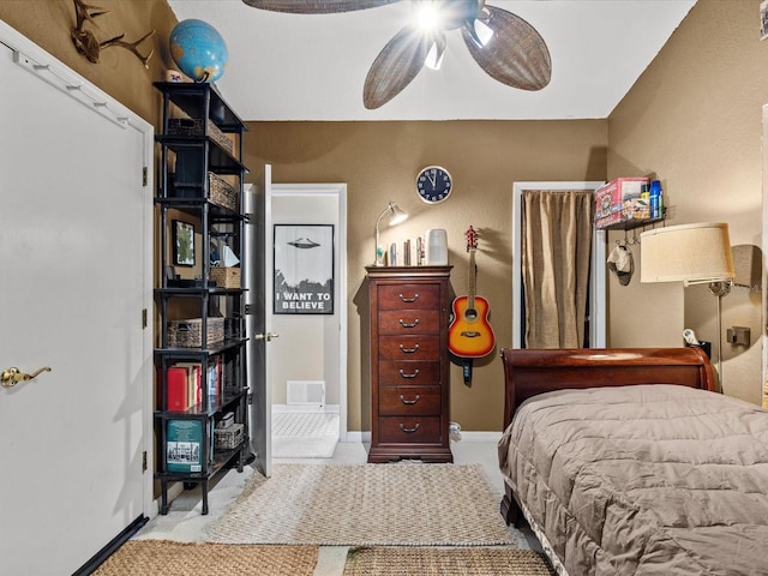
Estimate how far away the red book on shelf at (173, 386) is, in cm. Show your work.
Endpoints: (174, 366), (174, 412)
Real size ≈ 25.6 cm
Apparent size = 412 − 366 = 46 px
Focal length ≈ 450 px
Depth = focal length × real size / apparent size = 450 × 25.6 / 46 = 250.4 cm
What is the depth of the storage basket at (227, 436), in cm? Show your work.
Endpoints: (214, 436), (243, 436)
Real size ≈ 18.3 cm
Apparent size = 243 − 214 = 29 px
Depth = focal length × real size / apparent size = 450 × 18.3 / 29 = 284.0 cm
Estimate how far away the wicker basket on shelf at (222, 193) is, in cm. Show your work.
Endpoints: (208, 172), (235, 210)
Real size ≈ 27.6 cm
Apparent size = √((235 − 208)² + (210 − 172)²) = 47 px
Depth = focal length × real size / apparent size = 450 × 27.6 / 47 = 264.3 cm
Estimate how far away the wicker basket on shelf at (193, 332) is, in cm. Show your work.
Endpoints: (167, 334), (224, 331)
Real size ≈ 31.4 cm
Apparent size = √((224 − 167)² + (334 − 331)²) = 57 px
Depth = focal length × real size / apparent size = 450 × 31.4 / 57 = 247.9 cm
